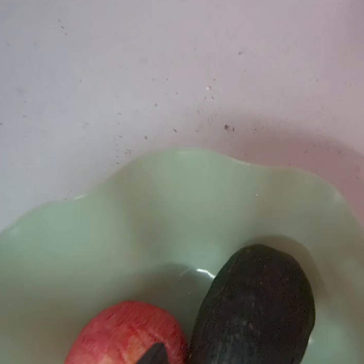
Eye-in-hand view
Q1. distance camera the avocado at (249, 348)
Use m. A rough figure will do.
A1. I'd estimate 0.15 metres.

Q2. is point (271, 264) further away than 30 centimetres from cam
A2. no

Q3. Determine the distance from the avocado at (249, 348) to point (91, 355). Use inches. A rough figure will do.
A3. Around 3 inches.

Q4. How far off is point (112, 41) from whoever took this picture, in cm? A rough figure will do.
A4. 25 centimetres from the camera.

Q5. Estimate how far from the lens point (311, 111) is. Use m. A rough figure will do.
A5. About 0.22 metres.

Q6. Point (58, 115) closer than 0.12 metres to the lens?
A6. no

